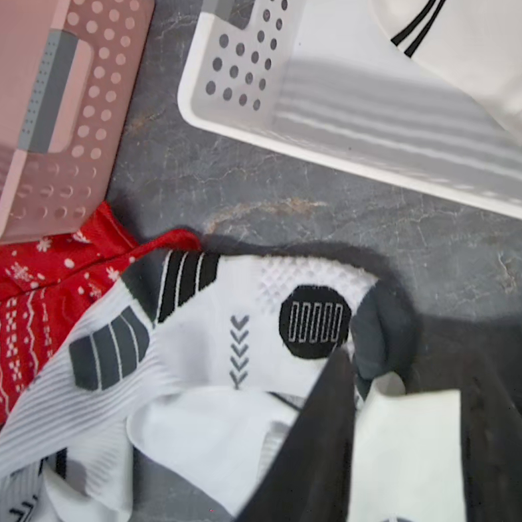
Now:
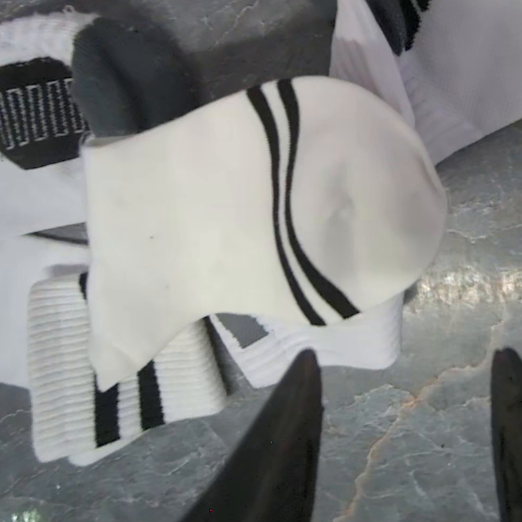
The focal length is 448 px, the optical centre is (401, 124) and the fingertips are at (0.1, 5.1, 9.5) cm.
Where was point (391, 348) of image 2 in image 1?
out of view
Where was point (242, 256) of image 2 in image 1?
[441, 488]
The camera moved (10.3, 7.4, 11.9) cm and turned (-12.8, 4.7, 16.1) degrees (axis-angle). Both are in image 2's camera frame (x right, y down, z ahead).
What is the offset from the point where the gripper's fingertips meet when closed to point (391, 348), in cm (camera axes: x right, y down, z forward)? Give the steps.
Same point in image 1: out of view, so can't triangulate
Depth ≈ 17.3 cm
Right of the camera ≈ -0.4 cm
Down from the camera ≈ 8.1 cm
From the fingertips = (right, down, depth) - fingertips = (-0.4, 8.1, 17.3) - (0.1, 5.1, 9.5) = (-0.5, 3.0, 7.8) cm
Would closing now pinch that exact spot? no
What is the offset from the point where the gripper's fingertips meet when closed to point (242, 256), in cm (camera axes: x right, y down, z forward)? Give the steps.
Same point in image 1: (441, 488)
Lens distortion: small
Corrected for the turn = (441, 488) rotated by (12.8, -4.7, -16.1) degrees = (474, 328)
Shift in x = 474 - 242 = 232 px
Pixels from centre = 474 - 401 = 73 px
Depth = (focal length · move right - pixels from centre · move ahead) / shift = (448 · 10.3 - 73 · 11.9) / 232 = (4614.4 - 868.7) / 232 = 3745.7 / 232 = 16.1 cm
Right of the camera ≈ -5.8 cm
Down from the camera ≈ 4.4 cm
From the fingertips = (right, down, depth) - fingertips = (-5.8, 4.4, 16.1) - (0.1, 5.1, 9.5) = (-5.9, -0.7, 6.6) cm
Would closing now pinch that exact spot? no
